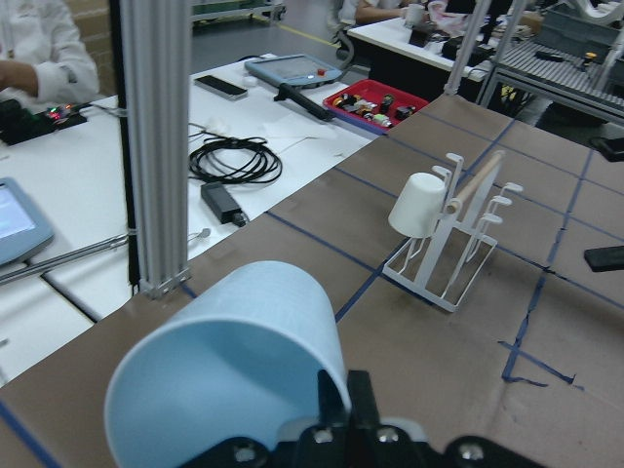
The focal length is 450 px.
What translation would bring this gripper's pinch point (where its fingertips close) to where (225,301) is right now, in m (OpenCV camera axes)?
(-0.044, -0.034, 0.001)

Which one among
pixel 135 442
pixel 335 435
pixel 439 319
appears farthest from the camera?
pixel 439 319

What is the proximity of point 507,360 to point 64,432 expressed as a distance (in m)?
0.557

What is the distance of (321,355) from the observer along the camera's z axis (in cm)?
14.1

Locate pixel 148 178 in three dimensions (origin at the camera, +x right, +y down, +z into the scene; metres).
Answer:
(-0.187, -0.064, 0.511)

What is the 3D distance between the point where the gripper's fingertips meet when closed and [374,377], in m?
0.443

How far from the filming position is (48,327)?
63.1 cm

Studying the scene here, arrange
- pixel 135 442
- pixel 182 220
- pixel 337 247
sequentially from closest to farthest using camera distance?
pixel 135 442 → pixel 182 220 → pixel 337 247

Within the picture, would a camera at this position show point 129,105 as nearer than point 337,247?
Yes

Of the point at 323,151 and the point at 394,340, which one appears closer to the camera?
the point at 394,340

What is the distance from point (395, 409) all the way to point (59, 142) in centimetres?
98.7

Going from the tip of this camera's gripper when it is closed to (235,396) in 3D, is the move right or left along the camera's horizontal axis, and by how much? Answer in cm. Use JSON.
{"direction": "left", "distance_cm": 4.6}

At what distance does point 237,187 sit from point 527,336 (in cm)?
65.2

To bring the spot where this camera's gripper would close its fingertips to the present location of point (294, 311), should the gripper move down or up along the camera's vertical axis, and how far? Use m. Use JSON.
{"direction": "up", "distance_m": 0.030}

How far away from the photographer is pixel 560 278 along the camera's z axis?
81.7 centimetres

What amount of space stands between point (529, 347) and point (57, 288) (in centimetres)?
71.6

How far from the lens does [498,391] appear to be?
0.592m

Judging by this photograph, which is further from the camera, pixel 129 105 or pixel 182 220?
pixel 182 220

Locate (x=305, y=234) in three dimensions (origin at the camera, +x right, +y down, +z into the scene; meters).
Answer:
(-0.015, -0.003, 0.791)

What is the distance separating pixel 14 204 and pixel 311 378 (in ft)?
2.812

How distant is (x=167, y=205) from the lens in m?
0.542

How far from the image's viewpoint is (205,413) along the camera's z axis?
18.4 centimetres

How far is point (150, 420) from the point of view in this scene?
175 millimetres

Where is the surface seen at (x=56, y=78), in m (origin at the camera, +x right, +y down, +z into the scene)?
(-0.651, -0.397, 1.136)

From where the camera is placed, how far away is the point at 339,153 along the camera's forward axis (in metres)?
1.248

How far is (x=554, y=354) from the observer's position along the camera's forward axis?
2.174ft

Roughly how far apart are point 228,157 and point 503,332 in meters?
0.750
